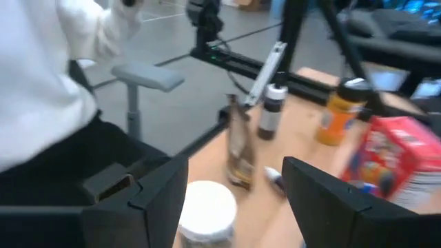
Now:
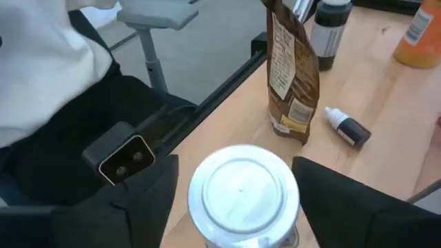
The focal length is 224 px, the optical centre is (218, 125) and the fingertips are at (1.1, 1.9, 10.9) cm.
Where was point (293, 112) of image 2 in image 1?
[242, 168]
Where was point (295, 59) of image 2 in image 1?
[245, 134]
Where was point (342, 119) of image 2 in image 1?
[277, 176]
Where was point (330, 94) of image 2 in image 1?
[270, 157]
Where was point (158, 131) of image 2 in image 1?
[142, 173]
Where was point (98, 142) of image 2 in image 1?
[97, 176]
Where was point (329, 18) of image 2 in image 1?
[271, 106]
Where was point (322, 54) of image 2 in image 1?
[266, 128]
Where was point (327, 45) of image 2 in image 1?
[270, 123]
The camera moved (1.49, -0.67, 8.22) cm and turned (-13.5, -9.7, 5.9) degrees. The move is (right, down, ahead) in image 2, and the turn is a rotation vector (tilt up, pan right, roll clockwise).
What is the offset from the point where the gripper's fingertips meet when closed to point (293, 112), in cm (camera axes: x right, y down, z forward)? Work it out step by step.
Match in image 1: (242, 168)
Lens distortion: small
Corrected for the turn = (242, 168) rotated by (13.5, 9.7, -5.9) degrees = (283, 110)
Disparity in x = 283 − 293 = -10 px
Pixels from centre = 283 − 218 = 65 px
Depth = (focal length × move right − pixels from centre × move ahead) / disparity = (224 × 1.49 − 65 × 8.22) / (-10) = (333.76 − 534.3) / (-10) = -200.54 / (-10) = 20.1 cm
Right of the camera = (x − centre x) × depth / focal length = (293 − 218) × 20.1 / 224 = 6.7 cm
Down from the camera = (y − centre y) × depth / focal length = (112 − 125) × 20.1 / 224 = -1.2 cm
From the fingertips = (right, down, depth) − fingertips = (6.7, -1.2, 20.1) − (1.1, 1.9, 10.9) = (5.6, -3.1, 9.2) cm
Would the fingertips close on that exact spot? no
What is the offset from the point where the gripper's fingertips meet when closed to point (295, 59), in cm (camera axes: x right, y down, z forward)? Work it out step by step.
Match in image 1: (245, 134)
Lens distortion: small
Corrected for the turn = (245, 134) rotated by (13.5, 9.7, -5.9) degrees = (284, 75)
Disparity in y = 75 − 59 = 16 px
Pixels from centre = 75 − 125 = -50 px
Depth = (focal length × move down − pixels from centre × move ahead) / disparity = (224 × (-0.67) − (-50) × 8.22) / 16 = (-150.08 − (-411)) / 16 = 260.92 / 16 = 16.3 cm
Right of the camera = (x − centre x) × depth / focal length = (295 − 218) × 16.3 / 224 = 5.6 cm
Down from the camera = (y − centre y) × depth / focal length = (59 − 125) × 16.3 / 224 = -4.8 cm
From the fingertips = (right, down, depth) − fingertips = (5.6, -4.8, 16.3) − (1.1, 1.9, 10.9) = (4.5, -6.7, 5.4) cm
Would the fingertips close on that exact spot? no
